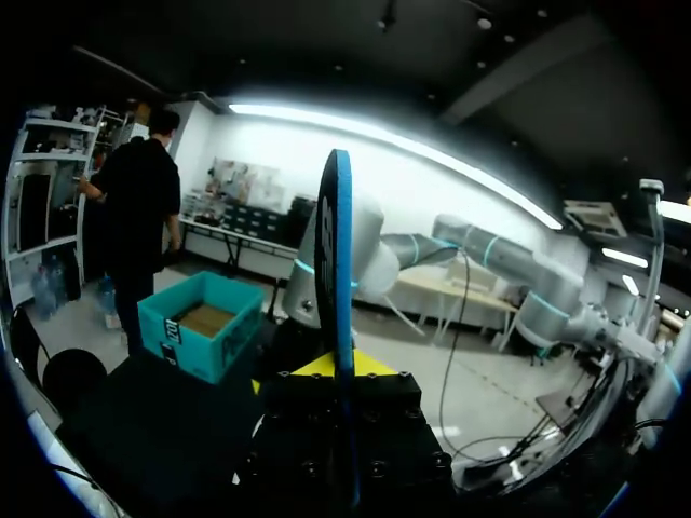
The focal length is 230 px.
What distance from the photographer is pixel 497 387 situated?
1966 mm

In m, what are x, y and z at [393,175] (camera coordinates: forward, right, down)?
(3.058, 0.677, -1.284)

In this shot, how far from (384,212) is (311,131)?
1625 mm

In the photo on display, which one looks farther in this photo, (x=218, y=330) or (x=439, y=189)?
(x=439, y=189)

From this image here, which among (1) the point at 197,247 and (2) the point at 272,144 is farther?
(1) the point at 197,247

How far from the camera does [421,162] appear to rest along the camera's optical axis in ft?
9.966

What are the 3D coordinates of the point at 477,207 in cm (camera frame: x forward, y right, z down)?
(317.8, 212.6, -92.2)

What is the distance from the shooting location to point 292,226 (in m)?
2.721

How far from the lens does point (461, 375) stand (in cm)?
219.6

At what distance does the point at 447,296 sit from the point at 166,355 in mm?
3372

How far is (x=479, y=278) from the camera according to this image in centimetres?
337.0

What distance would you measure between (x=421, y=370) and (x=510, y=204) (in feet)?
10.514

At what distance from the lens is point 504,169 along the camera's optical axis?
2.710 metres

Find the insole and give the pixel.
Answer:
(335, 270)

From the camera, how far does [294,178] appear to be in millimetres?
2999

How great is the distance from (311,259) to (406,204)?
3.098 m

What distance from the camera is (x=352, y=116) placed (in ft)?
7.983

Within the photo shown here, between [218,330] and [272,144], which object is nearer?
[218,330]
